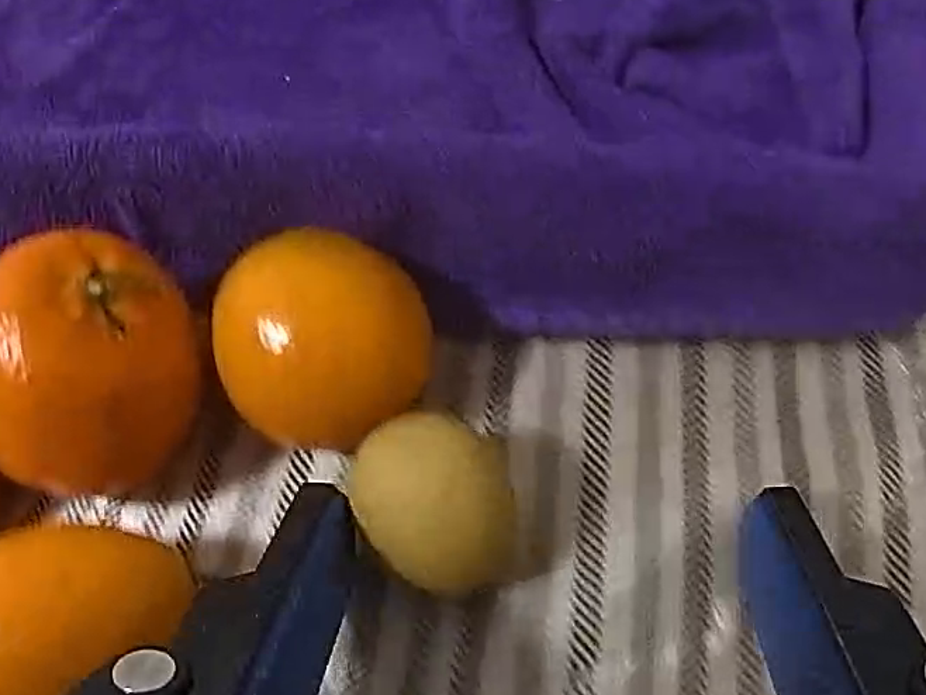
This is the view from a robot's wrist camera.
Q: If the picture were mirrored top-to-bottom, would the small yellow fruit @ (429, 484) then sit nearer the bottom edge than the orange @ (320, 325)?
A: No
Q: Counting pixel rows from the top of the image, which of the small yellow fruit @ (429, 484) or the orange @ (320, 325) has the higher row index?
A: The small yellow fruit
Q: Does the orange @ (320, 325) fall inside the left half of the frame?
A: Yes
